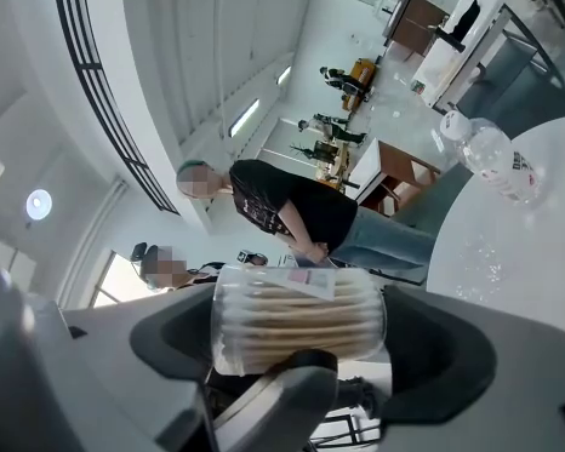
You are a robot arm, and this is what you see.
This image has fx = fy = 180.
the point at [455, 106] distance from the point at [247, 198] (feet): 5
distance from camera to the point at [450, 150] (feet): 4
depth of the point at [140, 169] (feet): 8
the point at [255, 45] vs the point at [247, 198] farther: point at [255, 45]
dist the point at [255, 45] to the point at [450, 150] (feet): 12
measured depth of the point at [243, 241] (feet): 13
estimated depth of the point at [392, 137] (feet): 8
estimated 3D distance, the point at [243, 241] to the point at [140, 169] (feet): 8
